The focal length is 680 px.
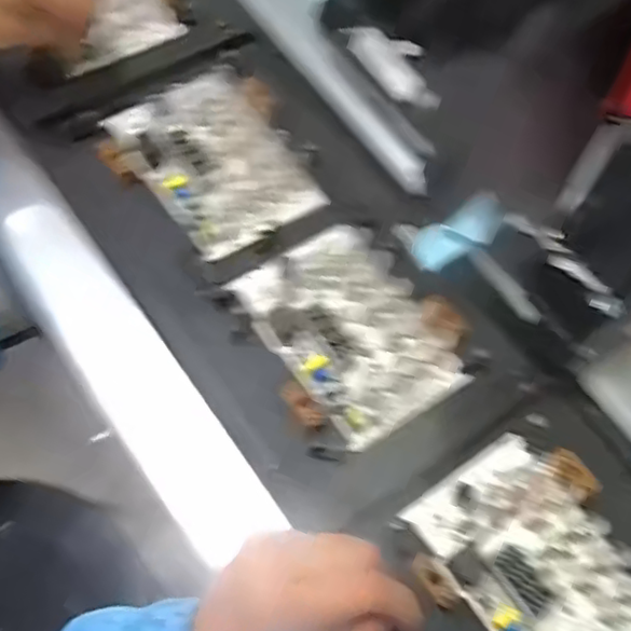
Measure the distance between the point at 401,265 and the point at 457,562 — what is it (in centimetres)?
18.8

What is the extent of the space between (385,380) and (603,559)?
163 millimetres

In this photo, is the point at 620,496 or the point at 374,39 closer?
the point at 620,496

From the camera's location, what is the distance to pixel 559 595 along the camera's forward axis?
14.13 inches

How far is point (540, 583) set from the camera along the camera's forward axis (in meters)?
0.361

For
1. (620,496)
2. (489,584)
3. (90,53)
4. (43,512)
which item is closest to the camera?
(489,584)

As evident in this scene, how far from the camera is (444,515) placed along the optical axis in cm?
37.7

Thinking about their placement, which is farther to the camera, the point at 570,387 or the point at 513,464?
the point at 570,387

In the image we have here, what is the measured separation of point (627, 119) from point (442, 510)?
0.899 feet

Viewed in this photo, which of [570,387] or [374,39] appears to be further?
[374,39]

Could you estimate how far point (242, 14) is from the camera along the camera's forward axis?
1.910 feet

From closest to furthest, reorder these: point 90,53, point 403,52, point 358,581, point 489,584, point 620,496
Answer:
1. point 358,581
2. point 489,584
3. point 620,496
4. point 403,52
5. point 90,53

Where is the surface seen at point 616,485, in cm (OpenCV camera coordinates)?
(18.4, 10.5, 40.0)

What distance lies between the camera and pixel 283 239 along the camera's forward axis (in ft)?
1.554

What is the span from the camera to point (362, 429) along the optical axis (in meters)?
0.405

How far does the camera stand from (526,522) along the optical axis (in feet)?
1.225

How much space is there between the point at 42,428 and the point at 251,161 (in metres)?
0.867

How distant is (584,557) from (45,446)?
1.037m

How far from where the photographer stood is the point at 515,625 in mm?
351

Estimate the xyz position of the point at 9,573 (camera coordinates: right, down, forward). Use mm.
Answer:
(-303, 257, 651)

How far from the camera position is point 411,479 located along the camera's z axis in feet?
1.292

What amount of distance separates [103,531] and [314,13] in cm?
51.1

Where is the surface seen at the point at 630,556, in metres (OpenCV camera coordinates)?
(0.177, 0.135, 0.360)
